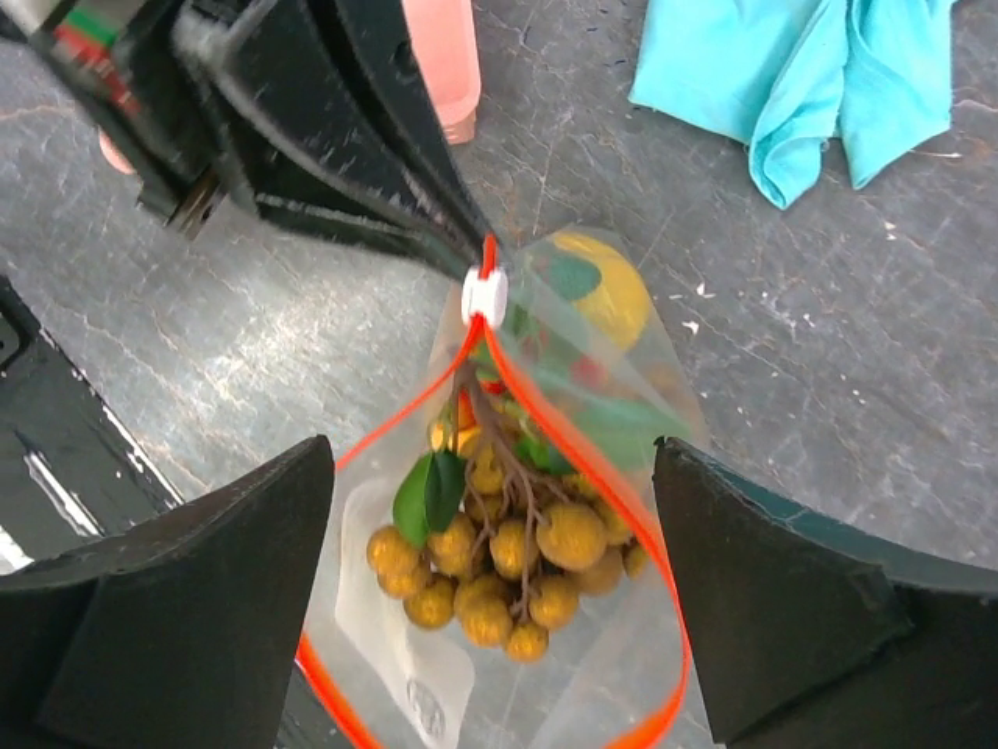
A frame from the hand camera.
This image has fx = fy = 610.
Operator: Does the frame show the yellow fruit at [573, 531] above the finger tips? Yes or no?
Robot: no
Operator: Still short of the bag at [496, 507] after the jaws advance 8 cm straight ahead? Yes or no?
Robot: no
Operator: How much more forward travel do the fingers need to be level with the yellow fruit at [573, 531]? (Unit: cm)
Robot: 1.9
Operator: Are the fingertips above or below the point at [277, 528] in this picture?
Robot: above
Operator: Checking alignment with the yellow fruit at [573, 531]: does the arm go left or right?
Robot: right
